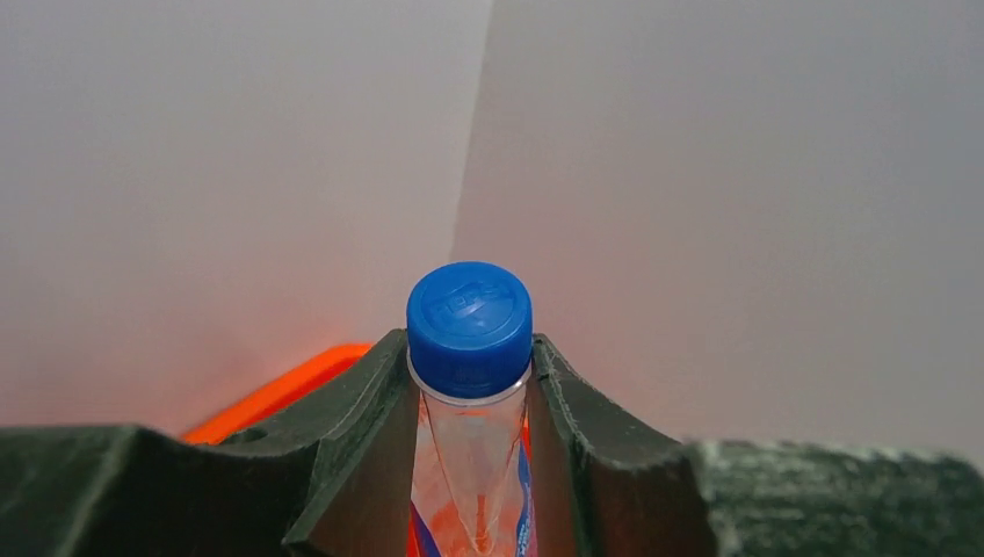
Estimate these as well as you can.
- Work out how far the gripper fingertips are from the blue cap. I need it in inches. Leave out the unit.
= 1.4
